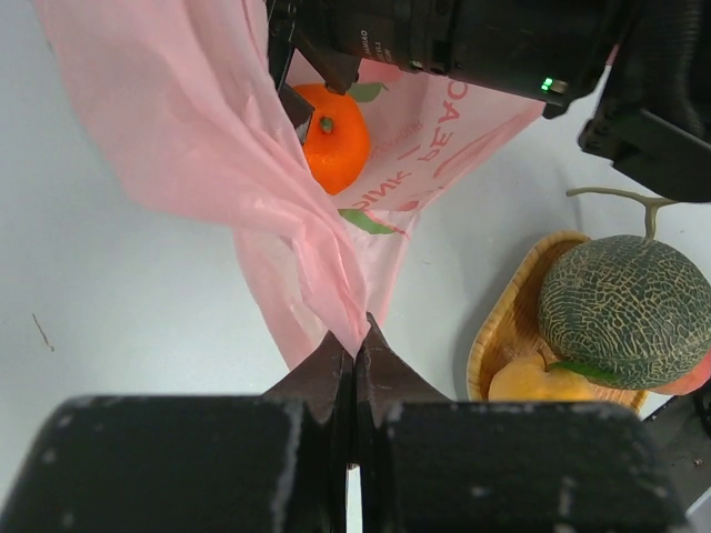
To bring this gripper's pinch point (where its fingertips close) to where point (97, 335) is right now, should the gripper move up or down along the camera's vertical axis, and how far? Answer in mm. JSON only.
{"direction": "down", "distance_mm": 23}

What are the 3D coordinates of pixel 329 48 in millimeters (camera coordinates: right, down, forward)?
(-14, -103, 200)

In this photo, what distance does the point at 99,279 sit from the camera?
270mm

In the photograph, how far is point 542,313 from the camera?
1.120ft

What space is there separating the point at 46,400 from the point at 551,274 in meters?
0.36

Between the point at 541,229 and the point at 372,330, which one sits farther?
the point at 541,229

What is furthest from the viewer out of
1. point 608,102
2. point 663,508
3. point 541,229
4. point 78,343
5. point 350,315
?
point 541,229

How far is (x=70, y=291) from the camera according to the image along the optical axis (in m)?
0.26

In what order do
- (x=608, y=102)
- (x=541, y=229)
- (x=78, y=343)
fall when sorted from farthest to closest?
(x=541, y=229), (x=78, y=343), (x=608, y=102)

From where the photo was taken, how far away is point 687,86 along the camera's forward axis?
0.14 m

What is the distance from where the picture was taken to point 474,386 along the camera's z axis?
0.35 meters

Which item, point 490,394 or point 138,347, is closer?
point 138,347

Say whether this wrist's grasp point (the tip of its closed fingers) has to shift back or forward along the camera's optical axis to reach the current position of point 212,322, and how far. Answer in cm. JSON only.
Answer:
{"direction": "forward", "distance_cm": 14.6}

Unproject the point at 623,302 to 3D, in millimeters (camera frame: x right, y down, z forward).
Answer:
(176, 22, 287)

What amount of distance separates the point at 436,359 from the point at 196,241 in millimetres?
208

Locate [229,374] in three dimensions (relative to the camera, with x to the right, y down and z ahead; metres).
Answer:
(-0.090, 0.072, 0.299)

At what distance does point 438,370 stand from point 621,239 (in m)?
0.17

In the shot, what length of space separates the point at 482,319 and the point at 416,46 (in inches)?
10.03

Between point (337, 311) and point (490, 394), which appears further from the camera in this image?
point (490, 394)

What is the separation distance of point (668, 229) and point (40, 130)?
22.50 inches

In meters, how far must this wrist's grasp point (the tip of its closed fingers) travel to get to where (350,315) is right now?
0.03

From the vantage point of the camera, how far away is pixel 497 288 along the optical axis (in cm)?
38.4

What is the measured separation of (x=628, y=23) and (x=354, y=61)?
121 millimetres

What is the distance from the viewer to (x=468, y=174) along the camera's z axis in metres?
0.37

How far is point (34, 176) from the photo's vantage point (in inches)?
10.16

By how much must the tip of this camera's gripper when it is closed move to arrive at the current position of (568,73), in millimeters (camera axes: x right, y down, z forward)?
(80, -91, 11)

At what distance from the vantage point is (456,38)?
6.66 inches
